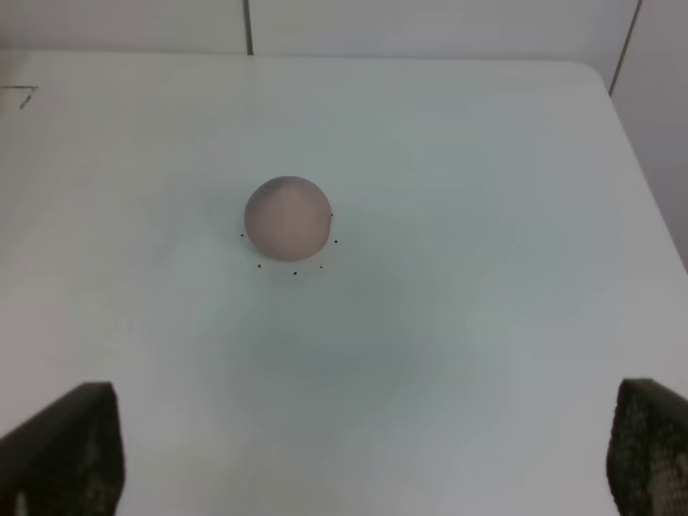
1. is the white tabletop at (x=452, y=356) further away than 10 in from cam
Yes
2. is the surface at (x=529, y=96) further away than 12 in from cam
Yes
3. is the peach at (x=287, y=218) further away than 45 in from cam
No
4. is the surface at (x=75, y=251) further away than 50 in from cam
No
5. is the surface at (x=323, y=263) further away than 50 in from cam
No
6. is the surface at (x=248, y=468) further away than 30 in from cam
No
